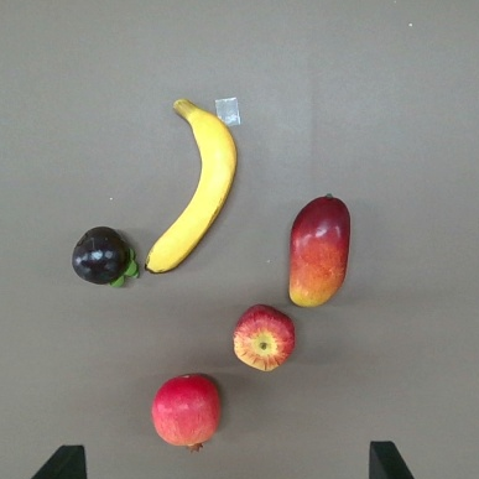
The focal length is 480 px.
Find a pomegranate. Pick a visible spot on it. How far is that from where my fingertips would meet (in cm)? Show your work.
Where the fingertips would meet: at (231, 454), depth ≈ 16.4 cm
Pomegranate: at (186, 409), depth ≈ 52.2 cm
Forward = object depth - fingertip depth = 52.2 - 16.4 = 35.8 cm
Right of the fingertips ≈ -7.1 cm
Down from the fingertips ≈ 8.6 cm
Straight-line distance = √(forward² + right² + down²) = √(35.8² + (-7.1)² + 8.6²) = 37.5 cm
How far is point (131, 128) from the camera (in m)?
0.530
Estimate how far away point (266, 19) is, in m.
0.509
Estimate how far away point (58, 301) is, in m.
0.567
